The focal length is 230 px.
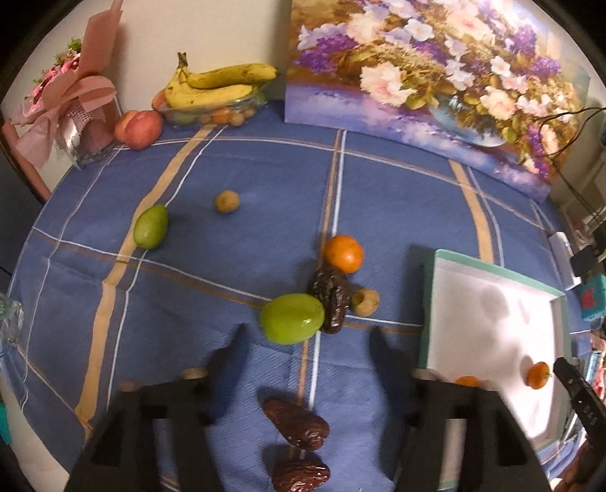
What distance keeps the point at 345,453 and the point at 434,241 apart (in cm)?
23.7

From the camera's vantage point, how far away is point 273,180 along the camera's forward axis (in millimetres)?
265

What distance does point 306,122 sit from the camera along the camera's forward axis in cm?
32.8

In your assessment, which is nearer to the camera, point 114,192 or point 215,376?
point 215,376

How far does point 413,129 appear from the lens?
0.30 m

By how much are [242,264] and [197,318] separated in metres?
0.07

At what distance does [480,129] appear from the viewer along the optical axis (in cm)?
26.0

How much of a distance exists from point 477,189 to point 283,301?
359 millimetres

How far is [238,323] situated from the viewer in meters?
0.19

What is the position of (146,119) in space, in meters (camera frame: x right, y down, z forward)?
(-0.279, -0.257, 0.272)

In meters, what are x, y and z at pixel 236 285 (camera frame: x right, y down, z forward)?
(-0.064, 0.018, 0.208)

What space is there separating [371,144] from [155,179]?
1.079 feet

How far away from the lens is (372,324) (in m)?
0.20

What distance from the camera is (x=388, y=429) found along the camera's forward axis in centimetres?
15.6

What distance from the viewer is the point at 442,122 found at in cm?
27.7

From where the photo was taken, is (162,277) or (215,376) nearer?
(215,376)

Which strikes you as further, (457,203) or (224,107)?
(224,107)

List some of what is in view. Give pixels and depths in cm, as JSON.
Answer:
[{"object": "smooth oval green fruit", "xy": [292, 318], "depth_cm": 16.3}, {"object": "round orange", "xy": [344, 253], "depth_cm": 19.9}, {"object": "table", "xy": [227, 287], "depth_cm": 20.6}, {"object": "wrinkled dark date", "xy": [329, 299], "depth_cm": 17.9}]
